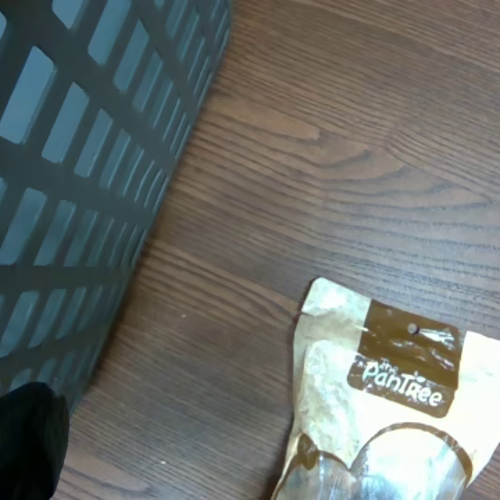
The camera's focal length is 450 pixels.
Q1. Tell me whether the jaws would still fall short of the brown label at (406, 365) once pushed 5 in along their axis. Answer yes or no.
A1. yes

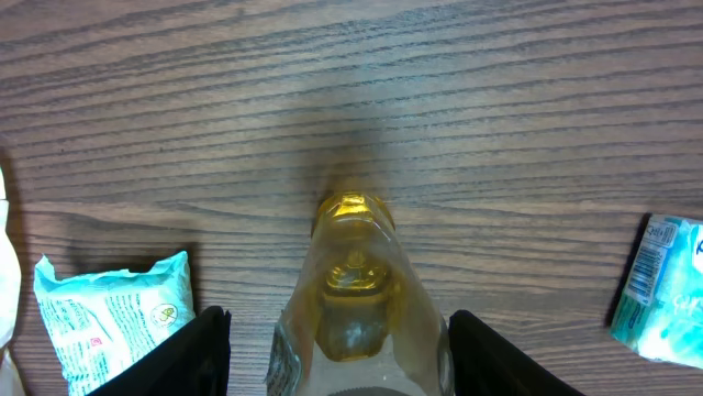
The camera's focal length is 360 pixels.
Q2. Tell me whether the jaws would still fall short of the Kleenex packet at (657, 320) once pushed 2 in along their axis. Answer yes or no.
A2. yes

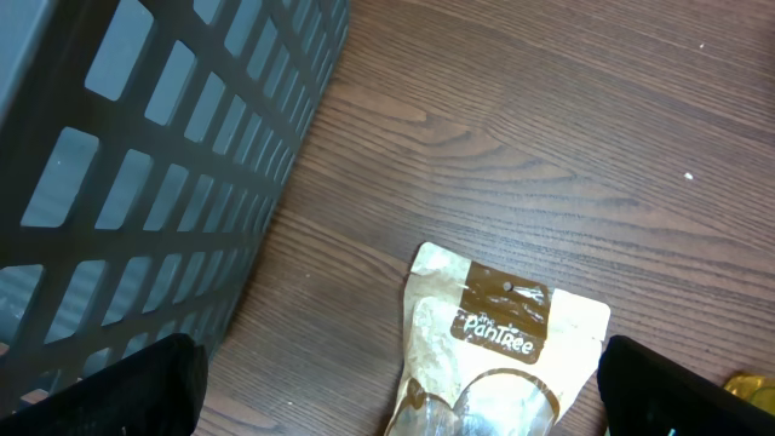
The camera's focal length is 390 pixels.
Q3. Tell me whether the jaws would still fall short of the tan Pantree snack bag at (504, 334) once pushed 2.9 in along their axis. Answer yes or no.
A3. yes

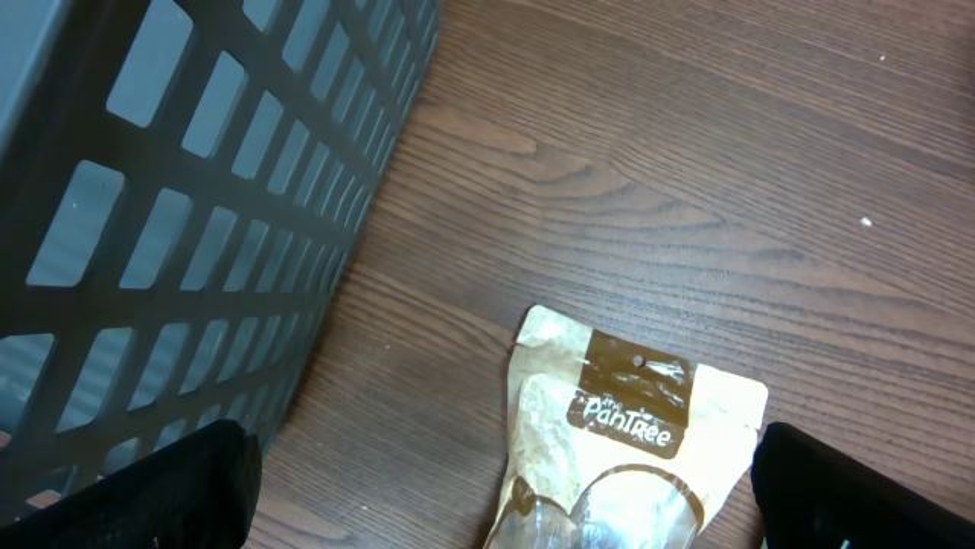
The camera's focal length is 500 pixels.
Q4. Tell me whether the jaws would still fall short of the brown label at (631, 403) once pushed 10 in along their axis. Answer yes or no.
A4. no

